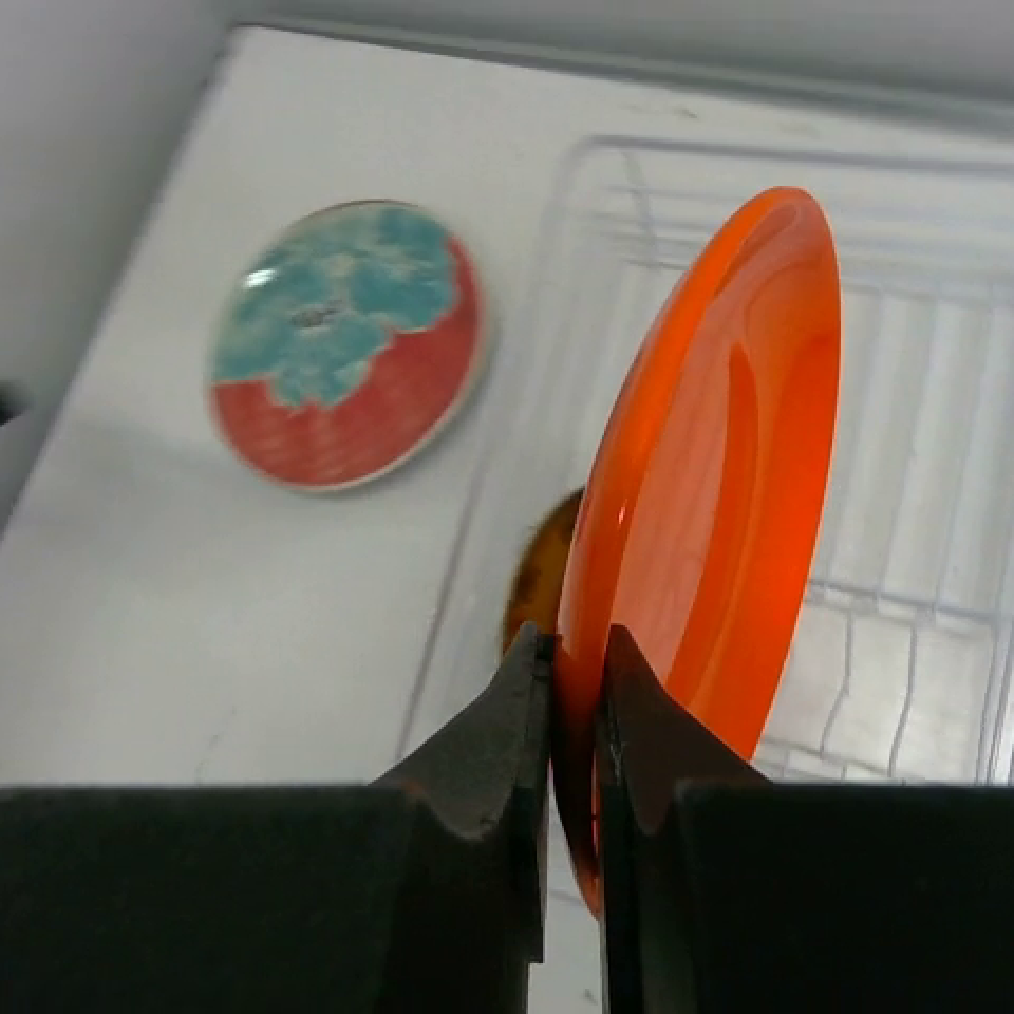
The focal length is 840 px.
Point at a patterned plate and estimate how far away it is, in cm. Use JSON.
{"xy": [347, 349], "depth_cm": 58.7}
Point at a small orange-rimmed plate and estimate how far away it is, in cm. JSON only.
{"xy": [704, 495], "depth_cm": 19.8}
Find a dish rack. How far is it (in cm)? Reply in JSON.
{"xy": [1000, 284], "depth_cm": 50.8}
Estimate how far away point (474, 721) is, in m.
0.10
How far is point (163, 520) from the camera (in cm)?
62.3
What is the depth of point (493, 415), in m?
0.57
